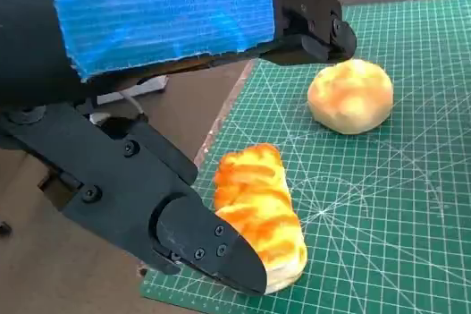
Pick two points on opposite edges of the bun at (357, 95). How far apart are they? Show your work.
Physical size: about 7.8 cm
Opposite edges: (310, 111), (392, 84)
Size in pixels = sqrt((392 - 310)^2 + (111 - 84)^2) = 86 px
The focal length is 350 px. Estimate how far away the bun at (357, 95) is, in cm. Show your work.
Distance = focal length * physical size / size in pixels = 350 * 7.8 / 86 = 31.7 cm
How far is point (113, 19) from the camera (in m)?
0.058
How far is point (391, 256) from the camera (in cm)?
23.5
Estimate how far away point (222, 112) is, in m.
0.393
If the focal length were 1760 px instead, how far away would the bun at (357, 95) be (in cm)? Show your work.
Distance = focal length * physical size / size in pixels = 1760 * 7.8 / 86 = 159.6 cm
